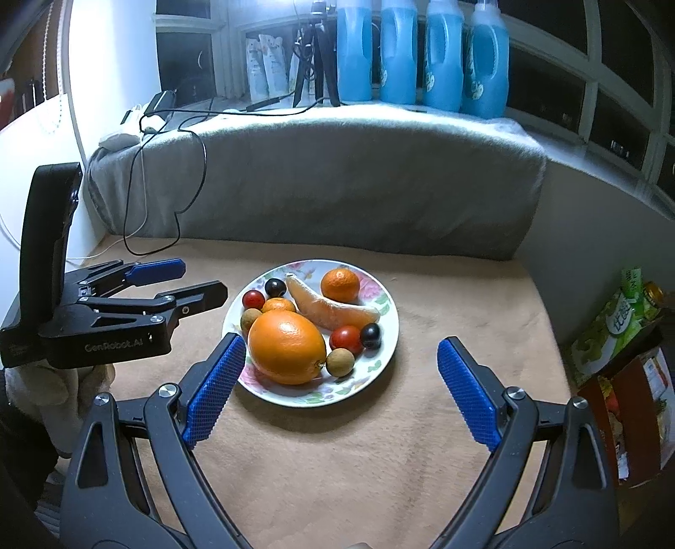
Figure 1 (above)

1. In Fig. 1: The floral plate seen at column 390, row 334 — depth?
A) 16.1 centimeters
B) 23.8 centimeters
B) 23.8 centimeters
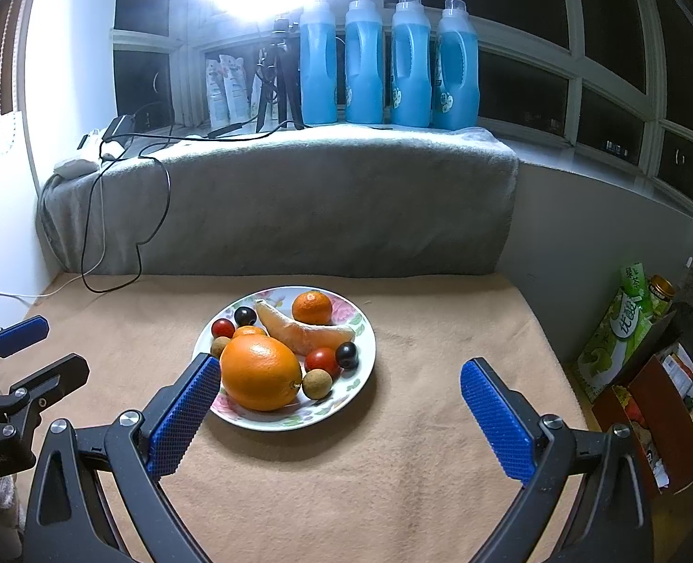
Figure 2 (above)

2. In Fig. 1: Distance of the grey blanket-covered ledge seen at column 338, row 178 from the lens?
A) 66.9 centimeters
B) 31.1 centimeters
B) 31.1 centimeters
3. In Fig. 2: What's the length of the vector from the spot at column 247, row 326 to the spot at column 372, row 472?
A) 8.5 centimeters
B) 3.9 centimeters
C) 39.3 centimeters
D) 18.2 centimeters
D) 18.2 centimeters
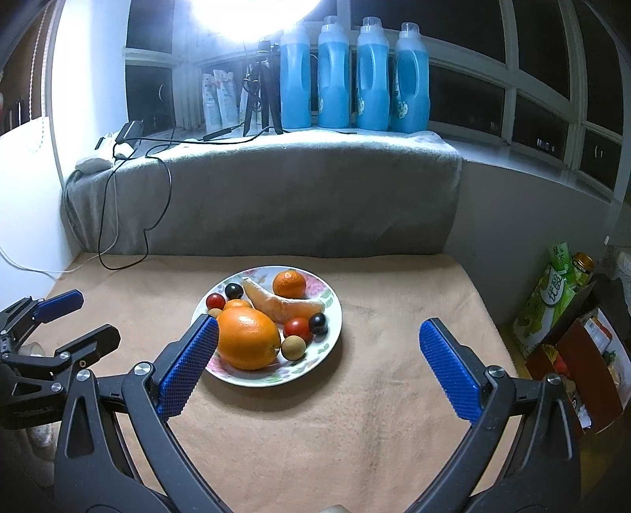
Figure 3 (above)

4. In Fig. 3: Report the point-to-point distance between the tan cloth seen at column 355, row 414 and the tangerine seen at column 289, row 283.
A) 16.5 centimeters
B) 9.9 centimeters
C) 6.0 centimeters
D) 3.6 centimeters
A) 16.5 centimeters
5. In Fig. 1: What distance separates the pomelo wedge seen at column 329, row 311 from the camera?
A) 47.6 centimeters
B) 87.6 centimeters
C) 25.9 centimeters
C) 25.9 centimeters
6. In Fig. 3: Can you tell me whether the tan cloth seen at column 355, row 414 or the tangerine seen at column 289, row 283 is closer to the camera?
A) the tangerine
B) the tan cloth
B) the tan cloth
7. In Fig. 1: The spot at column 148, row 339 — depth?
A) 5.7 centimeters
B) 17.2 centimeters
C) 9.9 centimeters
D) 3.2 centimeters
C) 9.9 centimeters
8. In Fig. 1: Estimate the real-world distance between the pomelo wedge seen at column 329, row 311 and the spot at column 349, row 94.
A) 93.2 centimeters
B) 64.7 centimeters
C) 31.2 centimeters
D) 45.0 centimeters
D) 45.0 centimeters
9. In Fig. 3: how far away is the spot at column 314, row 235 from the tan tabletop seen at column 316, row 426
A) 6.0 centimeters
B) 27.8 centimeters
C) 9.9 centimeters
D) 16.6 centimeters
B) 27.8 centimeters
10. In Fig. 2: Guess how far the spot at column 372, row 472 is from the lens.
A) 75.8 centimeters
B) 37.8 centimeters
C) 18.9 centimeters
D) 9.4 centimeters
C) 18.9 centimeters
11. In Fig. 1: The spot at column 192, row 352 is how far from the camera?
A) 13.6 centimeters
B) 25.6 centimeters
B) 25.6 centimeters
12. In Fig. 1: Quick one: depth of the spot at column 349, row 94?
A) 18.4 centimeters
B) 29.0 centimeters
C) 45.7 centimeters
C) 45.7 centimeters
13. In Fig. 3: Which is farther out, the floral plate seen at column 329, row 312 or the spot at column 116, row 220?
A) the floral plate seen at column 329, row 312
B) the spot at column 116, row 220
B) the spot at column 116, row 220
